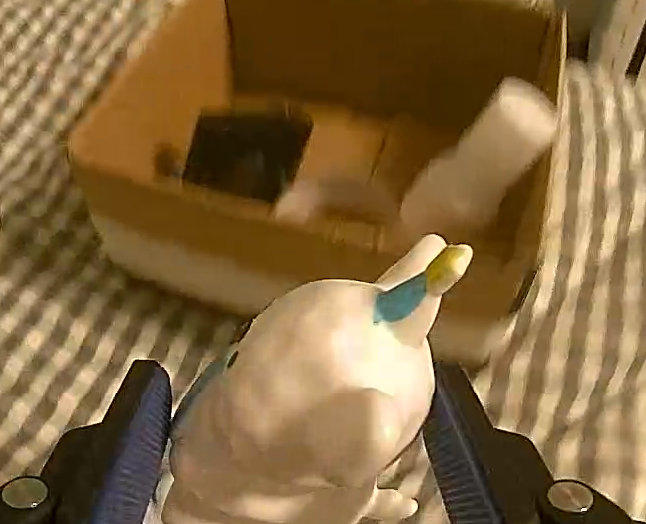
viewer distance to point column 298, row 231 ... 246 millimetres
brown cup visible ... no
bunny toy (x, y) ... column 309, row 426
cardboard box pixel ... column 150, row 137
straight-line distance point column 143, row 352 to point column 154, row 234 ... 71 millimetres
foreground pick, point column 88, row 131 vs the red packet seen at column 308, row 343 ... can't see any red packet
